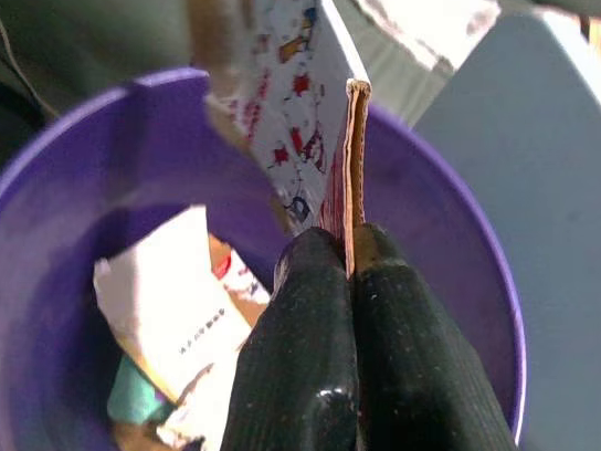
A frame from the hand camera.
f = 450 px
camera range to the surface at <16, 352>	24.1 cm
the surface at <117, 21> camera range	53.1 cm
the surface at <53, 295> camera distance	29.1 cm
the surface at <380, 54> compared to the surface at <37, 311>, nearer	The surface at <37, 311>
